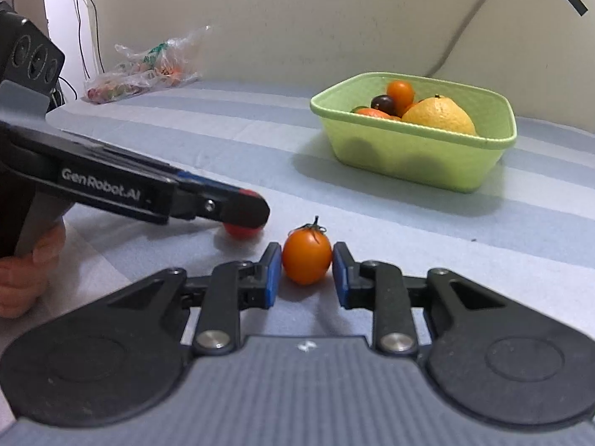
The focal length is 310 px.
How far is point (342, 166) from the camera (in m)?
0.27
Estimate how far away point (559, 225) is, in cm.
17.7
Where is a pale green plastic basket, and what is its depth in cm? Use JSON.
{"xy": [417, 159], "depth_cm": 22.4}
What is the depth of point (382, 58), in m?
0.46
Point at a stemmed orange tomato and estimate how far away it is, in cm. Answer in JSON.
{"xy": [307, 257], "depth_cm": 13.6}
